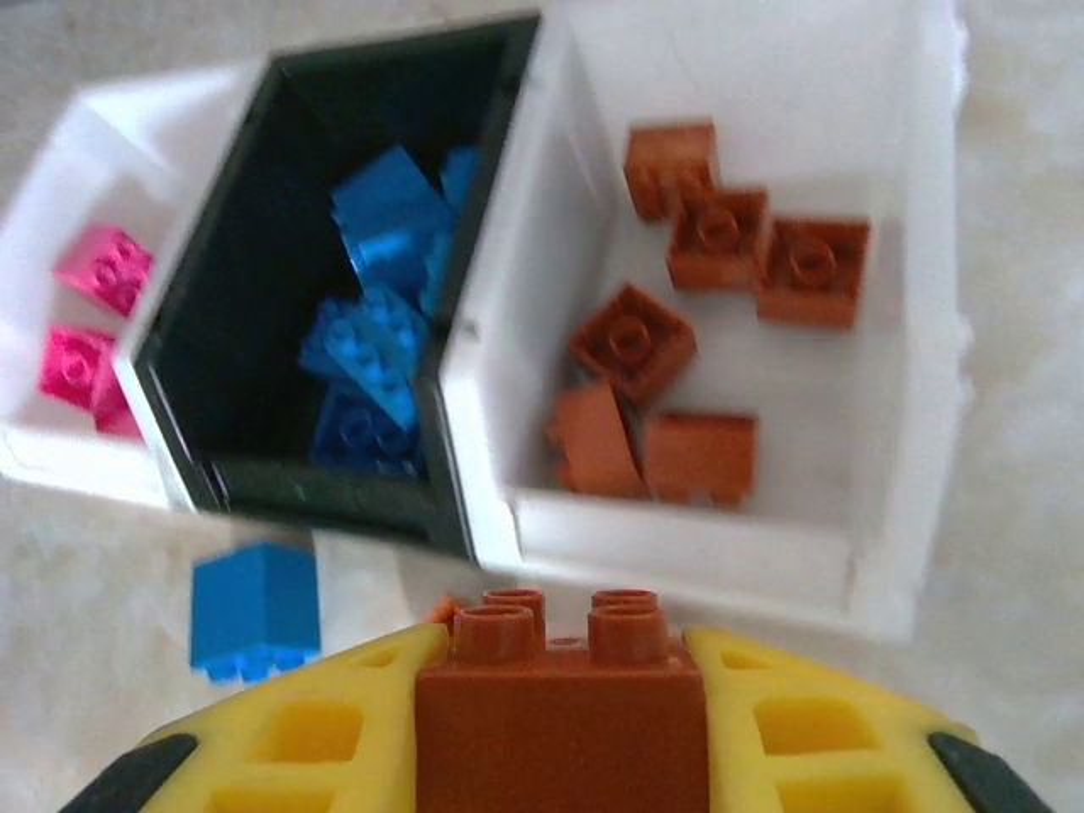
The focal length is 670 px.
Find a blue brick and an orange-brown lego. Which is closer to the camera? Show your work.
Blue brick: at (254, 593), depth ≈ 22.9 cm
Orange-brown lego: at (569, 724), depth ≈ 6.8 cm
Compare the depths: 6.8 < 22.9
Closer to the camera: orange-brown lego
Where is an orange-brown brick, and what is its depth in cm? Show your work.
Location: (668, 156)
Edge pixels: (626, 175), (715, 166)
Size in the image = √((715 − 626)² + (175 − 166)²) = 89 px
Real size ≈ 3.2 cm
Depth = focal length × real size ÷ size in the image = 670 × 3.2 ÷ 89 = 24.1 cm
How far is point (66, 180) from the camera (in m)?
0.305
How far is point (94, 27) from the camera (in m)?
0.513
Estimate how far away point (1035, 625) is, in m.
0.181
